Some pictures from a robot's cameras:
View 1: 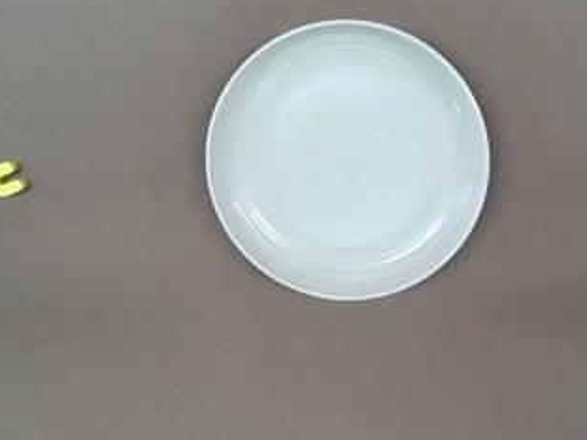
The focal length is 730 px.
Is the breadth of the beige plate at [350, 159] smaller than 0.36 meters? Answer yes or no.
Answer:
yes
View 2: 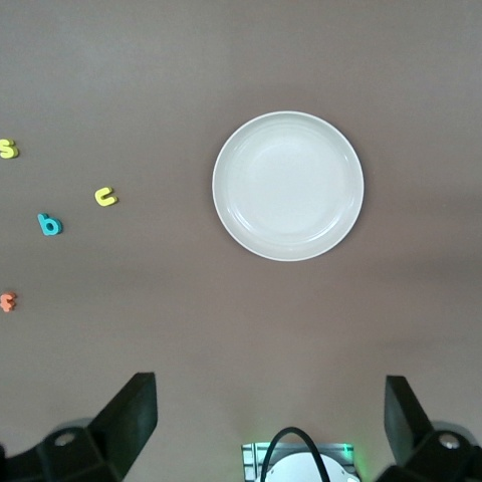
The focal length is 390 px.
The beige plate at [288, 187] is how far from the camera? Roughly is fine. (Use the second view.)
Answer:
I'd say 0.53 meters.
